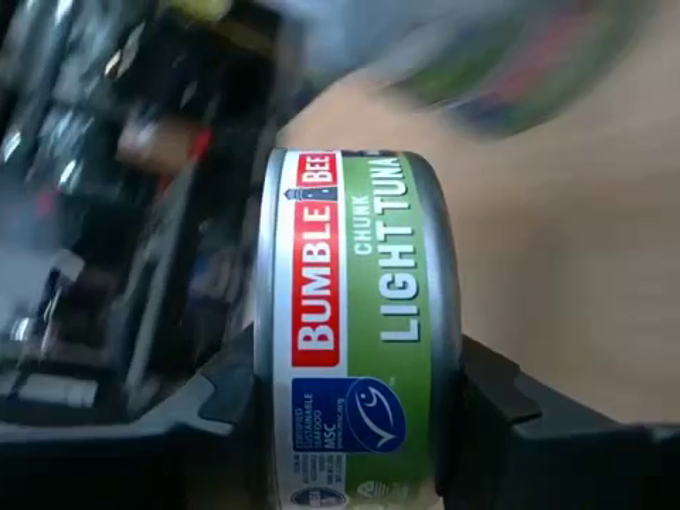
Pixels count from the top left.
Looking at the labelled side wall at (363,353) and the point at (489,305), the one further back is the point at (489,305).
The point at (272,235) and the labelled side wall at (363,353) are 1 inch apart.
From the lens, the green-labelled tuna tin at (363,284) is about 3 inches away.
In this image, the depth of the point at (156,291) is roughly 33 inches.
